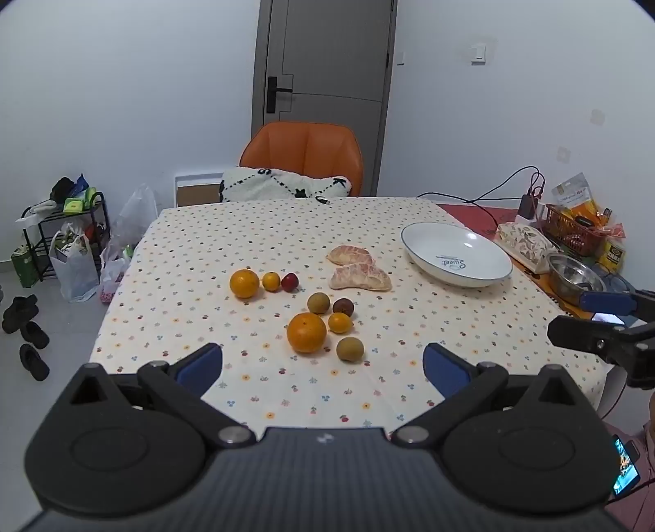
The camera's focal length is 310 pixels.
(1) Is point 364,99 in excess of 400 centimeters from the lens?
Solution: No.
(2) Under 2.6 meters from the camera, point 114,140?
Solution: Yes.
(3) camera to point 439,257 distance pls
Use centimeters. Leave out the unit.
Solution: 52.6
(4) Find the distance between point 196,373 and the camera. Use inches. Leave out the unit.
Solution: 4.3
